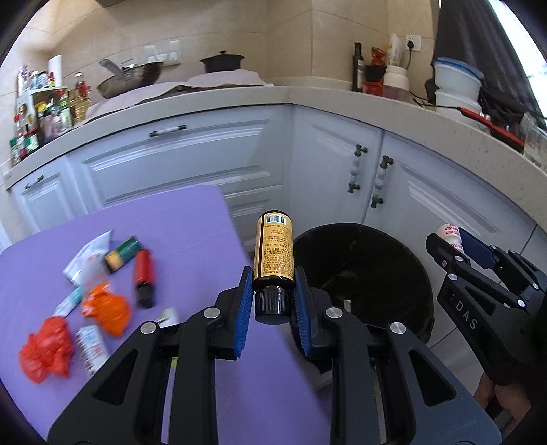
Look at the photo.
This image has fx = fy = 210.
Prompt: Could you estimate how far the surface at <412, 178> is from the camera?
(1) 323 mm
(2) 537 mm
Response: 1

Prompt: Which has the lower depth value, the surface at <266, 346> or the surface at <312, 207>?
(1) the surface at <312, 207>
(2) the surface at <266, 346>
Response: 2

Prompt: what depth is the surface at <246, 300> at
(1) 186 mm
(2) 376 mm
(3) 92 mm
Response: 3

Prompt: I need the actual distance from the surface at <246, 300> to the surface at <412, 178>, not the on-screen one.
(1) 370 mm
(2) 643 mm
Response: 1

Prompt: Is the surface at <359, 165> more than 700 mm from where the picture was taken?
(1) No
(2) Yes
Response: 1

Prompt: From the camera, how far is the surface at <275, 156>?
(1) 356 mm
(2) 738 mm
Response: 2

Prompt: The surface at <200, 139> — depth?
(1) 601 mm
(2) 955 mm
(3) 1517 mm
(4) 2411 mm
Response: 1

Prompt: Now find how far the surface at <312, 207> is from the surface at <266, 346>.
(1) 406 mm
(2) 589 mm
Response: 2

